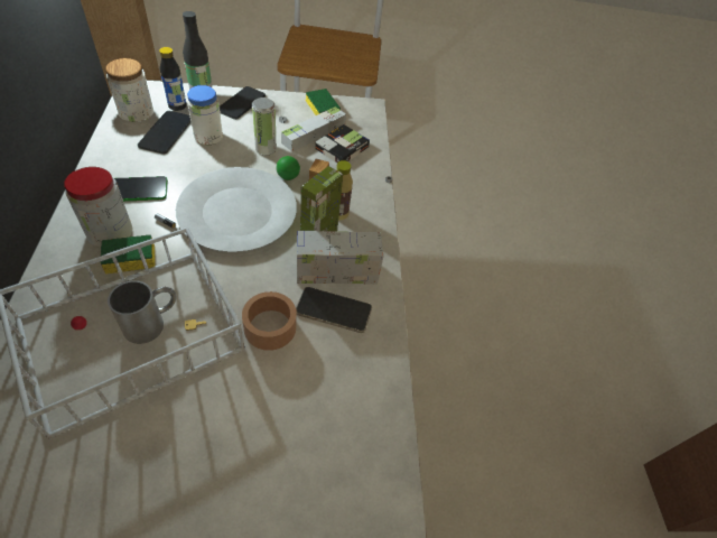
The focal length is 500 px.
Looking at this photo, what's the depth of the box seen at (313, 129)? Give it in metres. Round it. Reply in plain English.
From the lens, the box seen at (313, 129) is about 1.3 m away.
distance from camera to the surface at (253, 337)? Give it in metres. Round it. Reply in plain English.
From where the picture was taken, the surface at (253, 337) is about 0.9 m away.
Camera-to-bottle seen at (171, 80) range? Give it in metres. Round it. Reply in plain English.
From the lens, the bottle seen at (171, 80) is about 1.3 m away.
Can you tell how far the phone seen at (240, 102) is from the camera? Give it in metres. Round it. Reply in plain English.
Seen from the camera, the phone seen at (240, 102) lies at a depth of 1.4 m.
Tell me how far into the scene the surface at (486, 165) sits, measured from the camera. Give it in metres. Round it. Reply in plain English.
The distance from the camera to the surface at (486, 165) is 2.6 m.
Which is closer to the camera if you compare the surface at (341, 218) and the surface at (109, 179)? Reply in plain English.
Of the surface at (109, 179) and the surface at (341, 218), the one nearer the lens is the surface at (109, 179).
